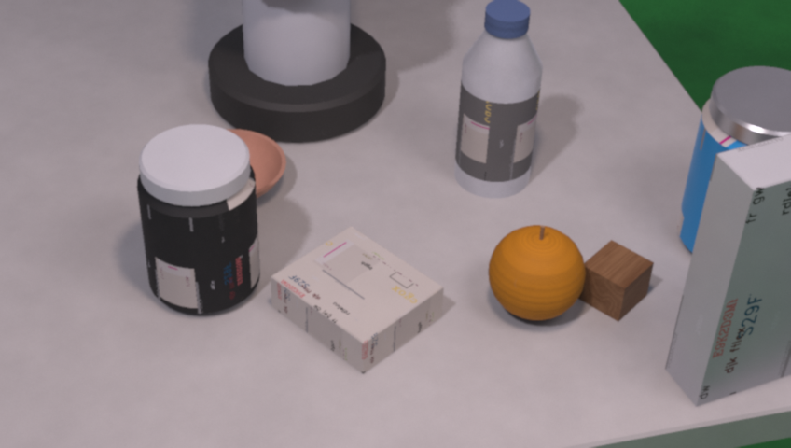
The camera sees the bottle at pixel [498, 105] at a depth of 876 millimetres.
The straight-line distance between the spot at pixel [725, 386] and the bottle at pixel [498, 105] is 241 millimetres.
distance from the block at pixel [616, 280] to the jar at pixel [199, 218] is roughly 266 millimetres
